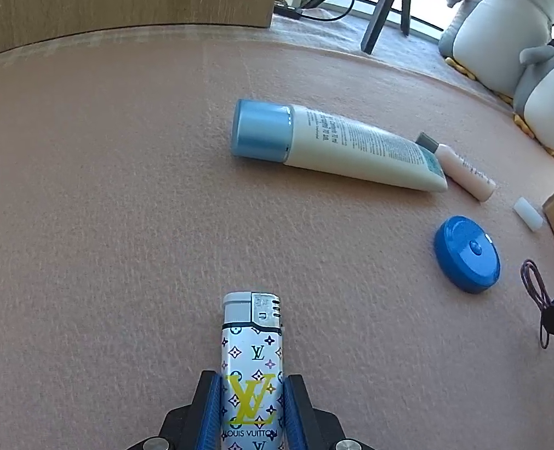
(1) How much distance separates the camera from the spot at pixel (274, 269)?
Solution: 15.8 centimetres
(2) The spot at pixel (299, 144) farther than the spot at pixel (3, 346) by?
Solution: 7.4 centimetres
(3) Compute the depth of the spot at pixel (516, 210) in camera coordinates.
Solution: 24.8 centimetres
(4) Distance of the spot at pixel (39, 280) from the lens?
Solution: 12.8 centimetres
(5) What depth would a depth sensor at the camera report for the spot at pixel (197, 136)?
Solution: 20.2 centimetres
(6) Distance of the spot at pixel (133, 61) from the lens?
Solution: 24.9 centimetres
